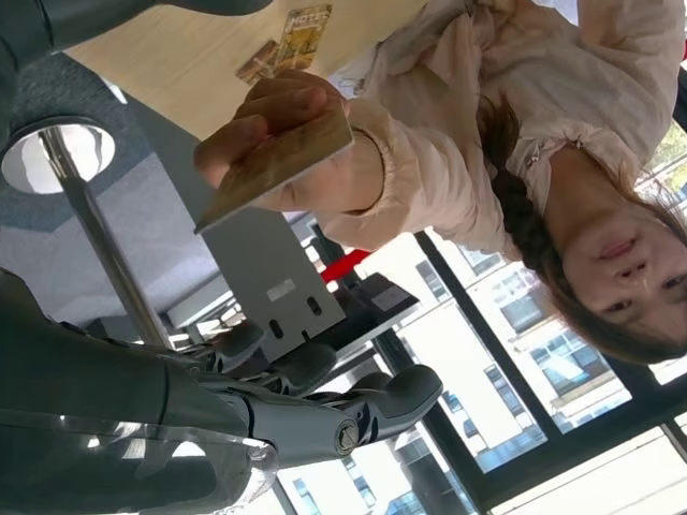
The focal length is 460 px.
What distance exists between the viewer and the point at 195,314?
3958 mm

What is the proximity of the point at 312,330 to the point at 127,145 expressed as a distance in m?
1.171

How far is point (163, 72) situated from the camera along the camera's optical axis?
424mm

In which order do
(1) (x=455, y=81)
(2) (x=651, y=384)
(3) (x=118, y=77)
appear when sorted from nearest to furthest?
(3) (x=118, y=77) < (1) (x=455, y=81) < (2) (x=651, y=384)

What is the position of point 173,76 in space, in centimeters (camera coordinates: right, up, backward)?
(-16.5, 17.5, -43.7)

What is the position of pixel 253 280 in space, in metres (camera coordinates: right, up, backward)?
(-0.219, -0.056, -1.112)

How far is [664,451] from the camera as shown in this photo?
10.767 feet

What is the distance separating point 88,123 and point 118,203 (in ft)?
1.836

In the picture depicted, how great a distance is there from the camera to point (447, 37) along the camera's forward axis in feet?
2.747

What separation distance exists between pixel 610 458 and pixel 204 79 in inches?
152.24

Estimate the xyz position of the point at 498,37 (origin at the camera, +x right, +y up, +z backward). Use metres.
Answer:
(0.263, 0.377, -0.812)

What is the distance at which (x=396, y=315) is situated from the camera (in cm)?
105.4

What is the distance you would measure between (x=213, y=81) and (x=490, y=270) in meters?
3.707

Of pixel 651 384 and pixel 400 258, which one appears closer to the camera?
pixel 651 384

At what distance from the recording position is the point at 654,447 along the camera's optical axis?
3.303 m

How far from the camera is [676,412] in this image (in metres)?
3.233

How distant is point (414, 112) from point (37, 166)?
1.338 metres

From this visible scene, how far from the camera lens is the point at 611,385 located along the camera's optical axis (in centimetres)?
349.5

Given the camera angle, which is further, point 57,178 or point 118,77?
point 57,178

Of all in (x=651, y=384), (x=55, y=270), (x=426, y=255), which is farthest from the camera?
(x=426, y=255)

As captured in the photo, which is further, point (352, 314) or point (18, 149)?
point (18, 149)

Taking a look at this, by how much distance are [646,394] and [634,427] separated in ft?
0.804

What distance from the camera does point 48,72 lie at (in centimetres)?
127.5
